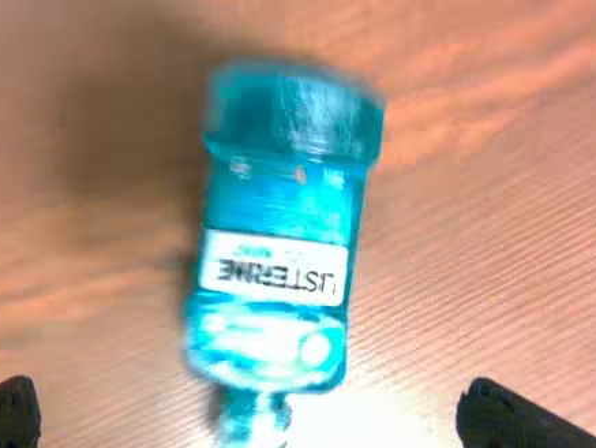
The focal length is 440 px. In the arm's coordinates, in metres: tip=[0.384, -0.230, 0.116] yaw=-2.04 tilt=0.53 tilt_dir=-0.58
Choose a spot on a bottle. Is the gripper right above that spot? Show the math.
Bottle: pixel (282, 246)
Going straight down, the gripper lands at: (227, 340)
Gap right in the picture: about 0.023 m
Gap up in the picture: about 0.041 m
Picture right, in the arm's axes = (cos(yaw), sin(yaw)) = (cos(-2.04), sin(-2.04)) = (-0.452, -0.892)
Picture up, in the arm's axes = (-sin(yaw), cos(yaw)) = (0.892, -0.452)
Move = gap right * picture right + gap up * picture up = 0.023 * (-0.452, -0.892) + 0.041 * (0.892, -0.452) = (0.026, -0.039) m
Target = tip + move = (0.384, -0.230) + (0.026, -0.039) = (0.410, -0.269) m
Distance to move = sqrt(0.026^2 + (-0.039)^2) = 0.047 m
Lined up (within 0.02 m)? 0.047 >= 0.02, so no
